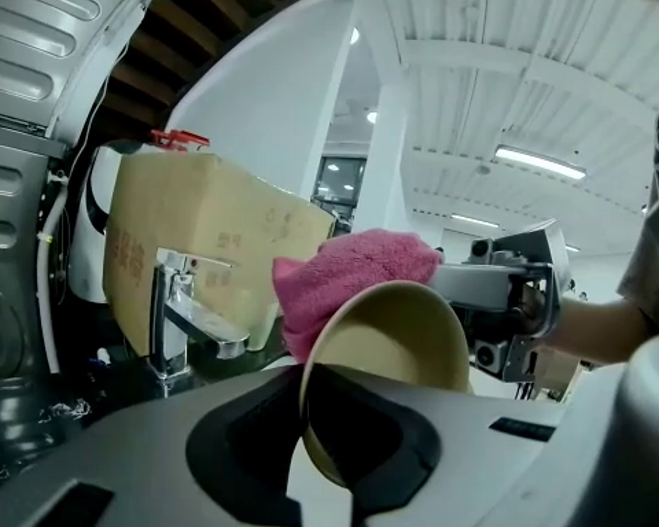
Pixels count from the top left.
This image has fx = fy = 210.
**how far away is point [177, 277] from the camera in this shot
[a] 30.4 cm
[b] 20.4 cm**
b

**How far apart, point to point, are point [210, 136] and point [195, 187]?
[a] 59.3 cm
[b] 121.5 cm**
b

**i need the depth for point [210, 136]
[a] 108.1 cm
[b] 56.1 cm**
a

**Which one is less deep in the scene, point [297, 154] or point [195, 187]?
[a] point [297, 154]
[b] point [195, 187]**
b

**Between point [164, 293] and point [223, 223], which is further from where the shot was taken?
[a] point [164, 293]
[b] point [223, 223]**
b

